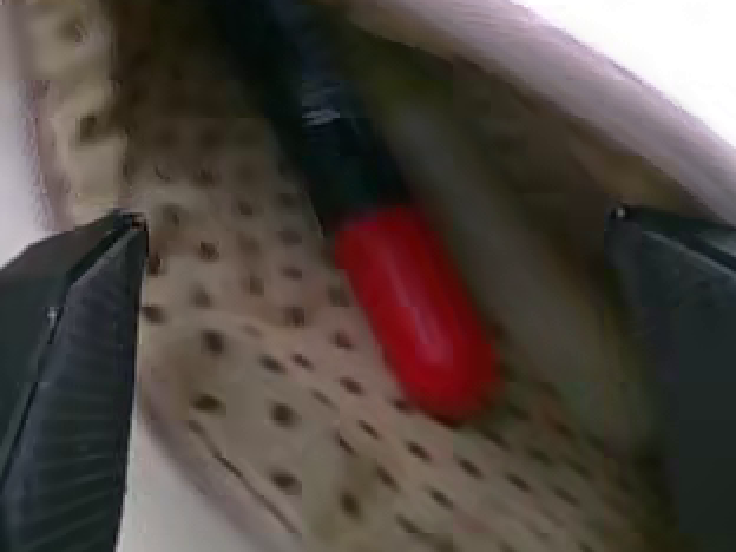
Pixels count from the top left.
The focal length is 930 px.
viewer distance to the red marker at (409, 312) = 5.7 in
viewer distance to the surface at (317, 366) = 5.5 in
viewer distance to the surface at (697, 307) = 3.2 in
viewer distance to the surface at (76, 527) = 2.8 in
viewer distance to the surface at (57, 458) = 2.7 in
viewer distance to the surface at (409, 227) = 6.0 in
